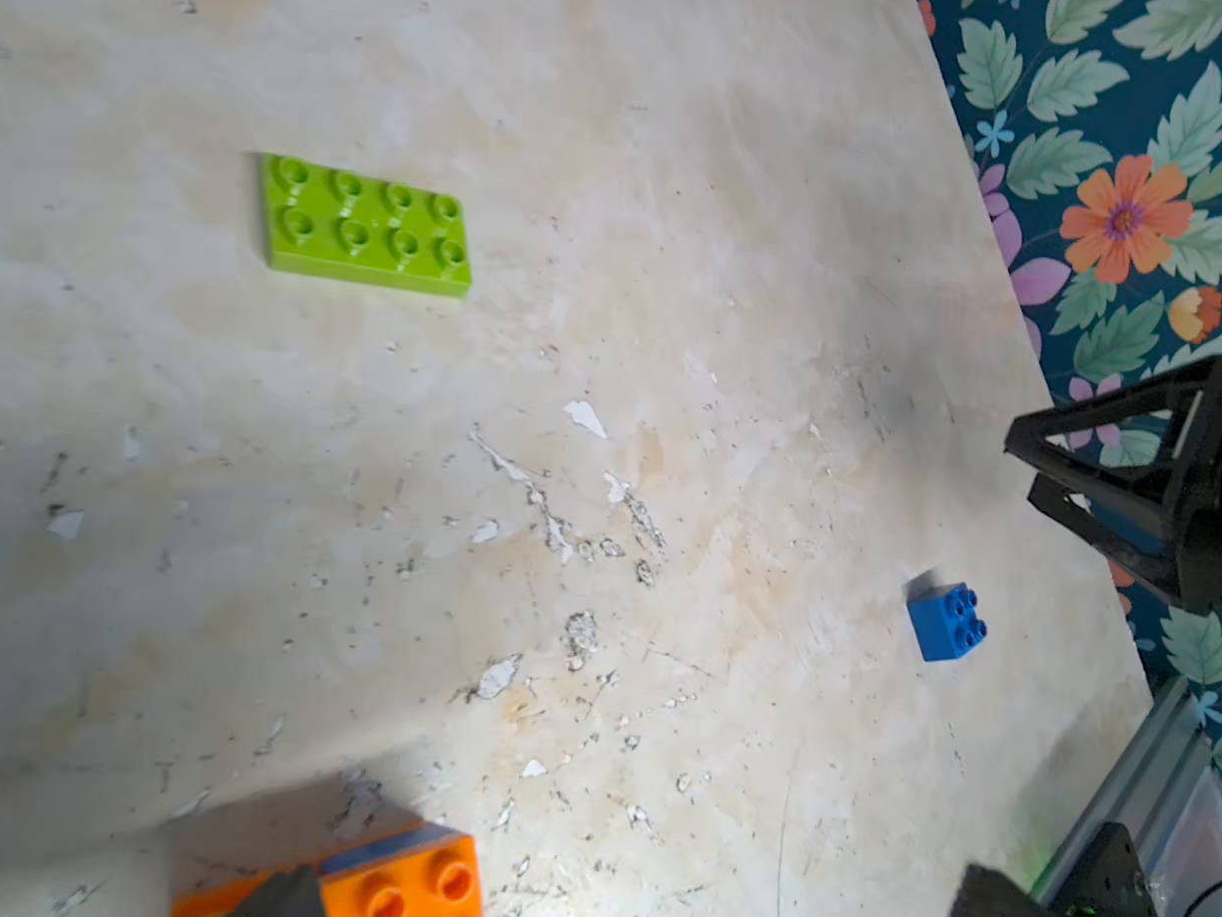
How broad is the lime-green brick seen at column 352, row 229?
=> 3.3cm
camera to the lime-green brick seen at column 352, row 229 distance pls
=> 21.3cm
